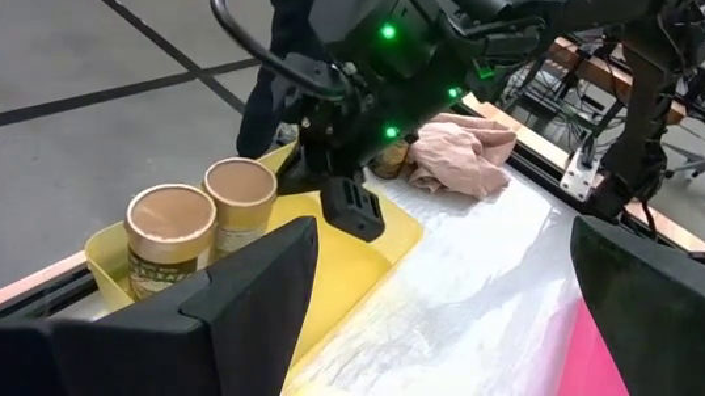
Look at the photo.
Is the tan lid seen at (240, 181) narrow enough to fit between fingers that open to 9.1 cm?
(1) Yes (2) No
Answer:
(1) Yes
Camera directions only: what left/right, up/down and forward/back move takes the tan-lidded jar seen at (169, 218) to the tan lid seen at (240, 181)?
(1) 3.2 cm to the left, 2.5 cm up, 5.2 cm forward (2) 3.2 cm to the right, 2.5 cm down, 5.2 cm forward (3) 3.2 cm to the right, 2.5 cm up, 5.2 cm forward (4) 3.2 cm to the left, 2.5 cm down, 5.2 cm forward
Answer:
(3) 3.2 cm to the right, 2.5 cm up, 5.2 cm forward
